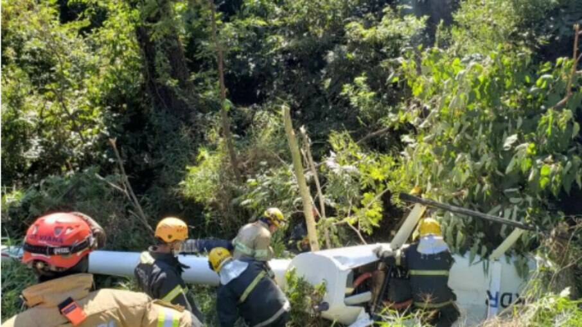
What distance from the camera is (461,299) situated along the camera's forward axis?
18.4 feet

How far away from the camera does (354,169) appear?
6.72 m

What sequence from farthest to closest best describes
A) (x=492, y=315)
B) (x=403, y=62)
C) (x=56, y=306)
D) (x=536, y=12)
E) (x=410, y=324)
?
(x=536, y=12), (x=403, y=62), (x=492, y=315), (x=410, y=324), (x=56, y=306)

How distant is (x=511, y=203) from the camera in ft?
19.4

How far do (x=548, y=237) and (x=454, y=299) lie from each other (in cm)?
97

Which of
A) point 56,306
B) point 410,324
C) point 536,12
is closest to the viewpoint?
point 56,306

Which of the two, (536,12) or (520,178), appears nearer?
(520,178)

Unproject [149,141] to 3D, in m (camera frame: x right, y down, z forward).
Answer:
(-1.91, -0.30, 9.08)

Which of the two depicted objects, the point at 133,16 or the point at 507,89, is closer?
the point at 507,89

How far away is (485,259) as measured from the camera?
566 cm

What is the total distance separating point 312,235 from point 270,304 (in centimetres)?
142

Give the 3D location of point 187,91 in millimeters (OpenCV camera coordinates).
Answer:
(-1412, -985, 9219)

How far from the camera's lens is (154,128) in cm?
907

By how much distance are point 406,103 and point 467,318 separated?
3322 mm

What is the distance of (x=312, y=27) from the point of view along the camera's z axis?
985cm

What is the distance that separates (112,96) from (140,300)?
24.0 ft

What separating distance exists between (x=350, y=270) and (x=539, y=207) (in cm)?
194

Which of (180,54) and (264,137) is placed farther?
(180,54)

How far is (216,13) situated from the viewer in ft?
28.1

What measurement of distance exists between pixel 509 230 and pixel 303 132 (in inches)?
83.1

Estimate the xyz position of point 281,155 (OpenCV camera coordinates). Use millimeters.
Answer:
(-107, -96, 7746)

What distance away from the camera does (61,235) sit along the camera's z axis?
2332 mm

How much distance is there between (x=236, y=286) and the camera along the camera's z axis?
485cm
